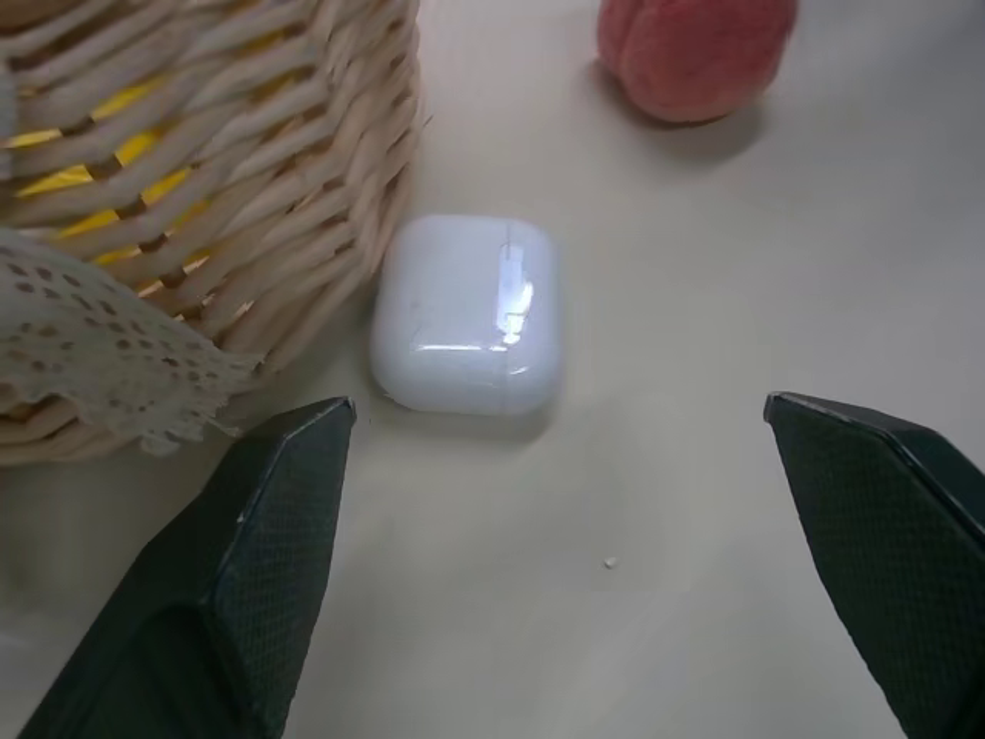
Where in the image can you see the earbud case? It may not be in the frame, in which case answer "can't see it".
=> x=467, y=316
